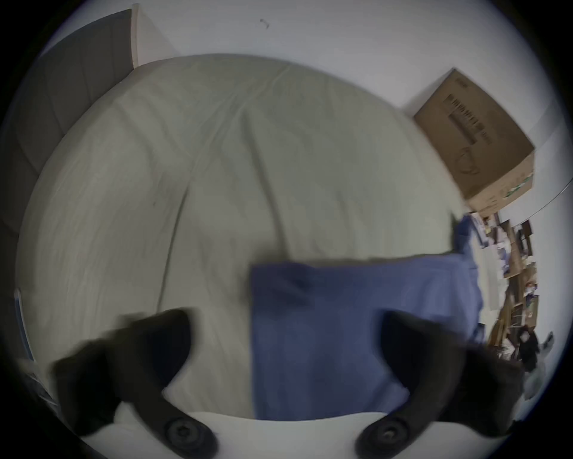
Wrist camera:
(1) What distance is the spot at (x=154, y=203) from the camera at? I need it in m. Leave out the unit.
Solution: 0.140
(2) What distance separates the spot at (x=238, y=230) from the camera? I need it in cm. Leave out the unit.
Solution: 15.7
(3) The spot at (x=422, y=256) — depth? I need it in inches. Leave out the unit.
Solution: 8.7
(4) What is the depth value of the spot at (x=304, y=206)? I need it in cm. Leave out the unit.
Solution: 18.7
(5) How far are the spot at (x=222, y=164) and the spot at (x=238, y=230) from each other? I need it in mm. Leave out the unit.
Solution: 85
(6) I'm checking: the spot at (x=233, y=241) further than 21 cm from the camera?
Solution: no
